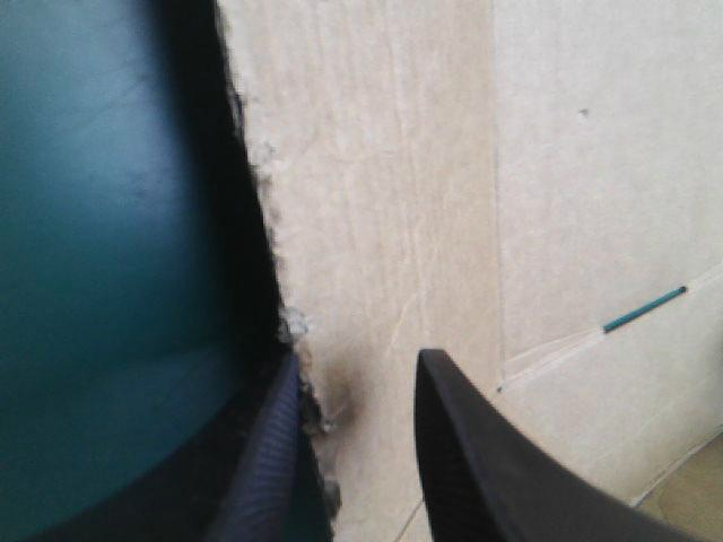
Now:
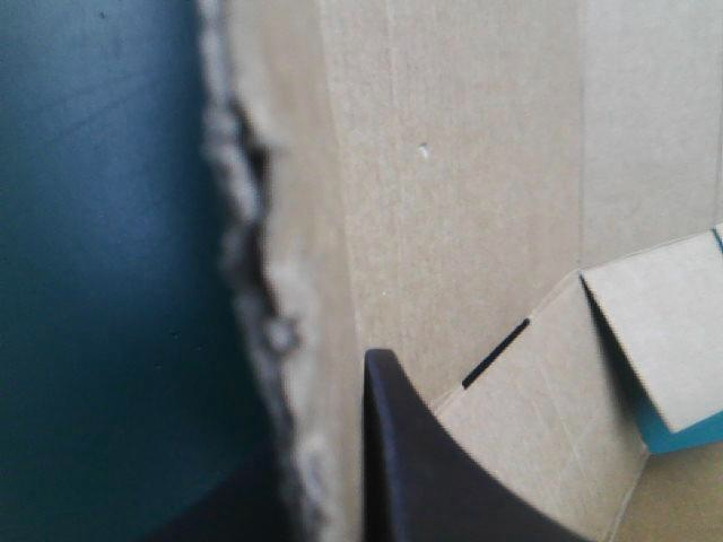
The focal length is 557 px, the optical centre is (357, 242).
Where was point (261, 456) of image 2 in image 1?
on the gripper
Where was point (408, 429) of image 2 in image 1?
on the gripper
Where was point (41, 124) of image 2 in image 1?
out of view
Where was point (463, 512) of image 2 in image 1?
on the gripper
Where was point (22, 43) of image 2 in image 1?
out of view
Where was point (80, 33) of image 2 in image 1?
out of view
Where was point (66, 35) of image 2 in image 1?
out of view
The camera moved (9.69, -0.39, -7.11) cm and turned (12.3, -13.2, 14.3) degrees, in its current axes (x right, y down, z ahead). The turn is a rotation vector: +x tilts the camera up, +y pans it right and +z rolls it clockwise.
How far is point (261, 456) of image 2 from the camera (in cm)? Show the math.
Match in image 1: it moves with the camera, so can't triangulate
Estimated depth: about 7.5 cm
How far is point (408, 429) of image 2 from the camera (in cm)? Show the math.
Match in image 1: it moves with the camera, so can't triangulate
Estimated depth: about 8.4 cm
